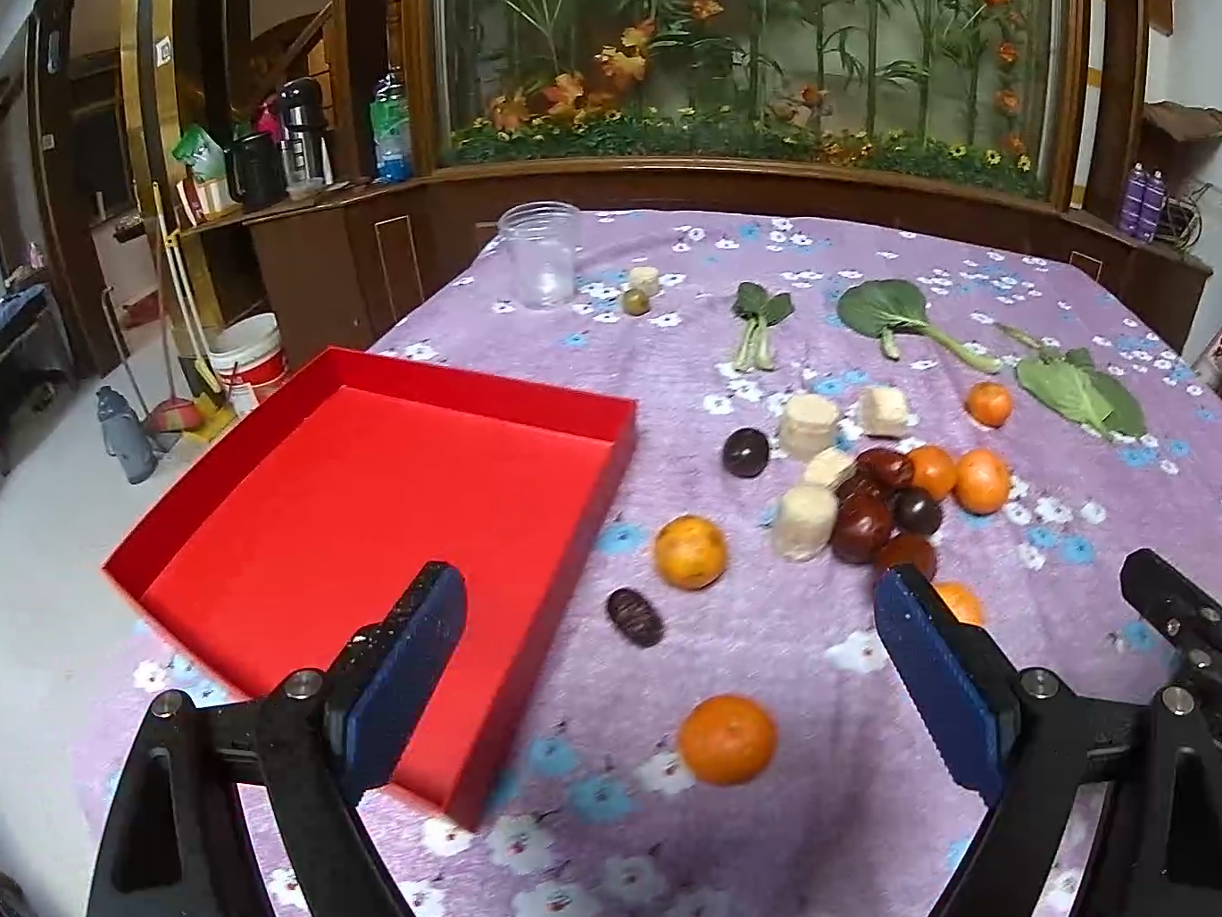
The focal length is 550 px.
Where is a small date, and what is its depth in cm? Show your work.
Location: (635, 618)
Edge pixels: (610, 593), (659, 643)
Span in the image = √((659 − 610)² + (643 − 593)²) = 70 px
Real span ≈ 3.0 cm
Depth = focal length × real span ÷ span in the image = 550 × 3.0 ÷ 70 = 23.6 cm
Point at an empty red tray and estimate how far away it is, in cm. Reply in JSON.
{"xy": [388, 509], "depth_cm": 27.0}
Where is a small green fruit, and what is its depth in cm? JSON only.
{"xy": [635, 301], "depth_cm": 47.4}
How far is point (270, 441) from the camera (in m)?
0.29
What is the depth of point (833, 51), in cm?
115.8
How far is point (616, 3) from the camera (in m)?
1.10
